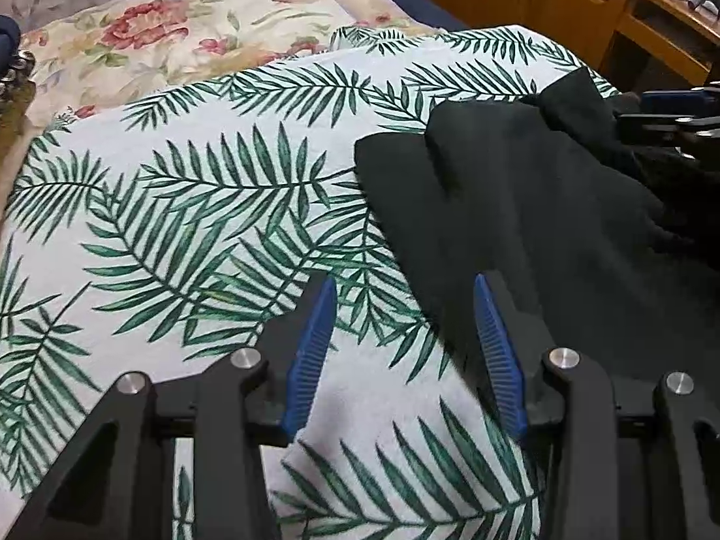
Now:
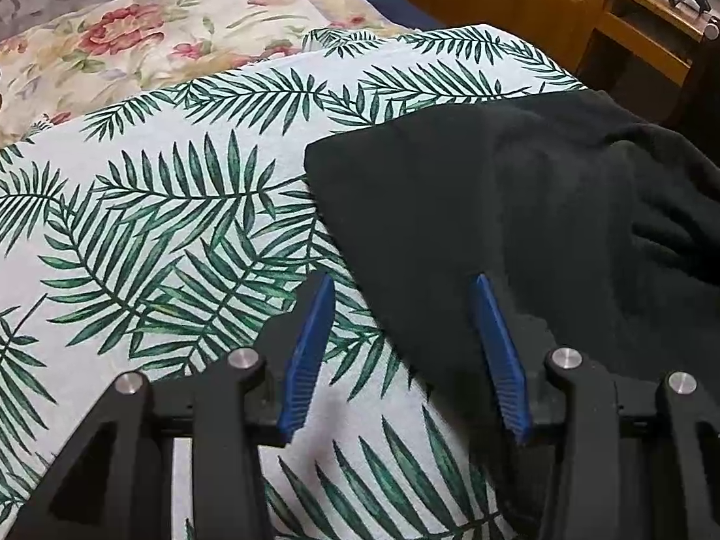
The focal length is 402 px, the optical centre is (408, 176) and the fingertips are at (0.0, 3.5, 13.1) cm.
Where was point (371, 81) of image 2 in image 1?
[413, 78]
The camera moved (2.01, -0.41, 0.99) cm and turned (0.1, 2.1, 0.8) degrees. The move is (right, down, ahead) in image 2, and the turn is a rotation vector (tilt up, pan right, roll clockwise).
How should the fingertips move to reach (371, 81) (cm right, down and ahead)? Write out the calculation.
Match in image 1: (413, 78)
Lens distortion: small
Without the rotation = (413, 78) rotated by (-0.1, -2.1, -0.8) degrees = (397, 79)
Shift in x = 397 - 371 = 26 px
Pixels from centre = 397 - 408 = -11 px
Depth = (focal length * move right - pixels from centre * move ahead) / shift = (402 * 2.01 - (-11) * 0.99) / 26 = (808.02 - (-10.89)) / 26 = 818.91 / 26 = 31.5 cm
Right of the camera ~ -3.0 cm
Down from the camera ~ -7.6 cm
Offset = (right, down, depth) - fingertips = (-3.0, -7.6, 31.5) - (0.0, 3.5, 13.1) = (-3.0, -11.1, 18.4) cm
Would the fingertips close on that exact spot? no
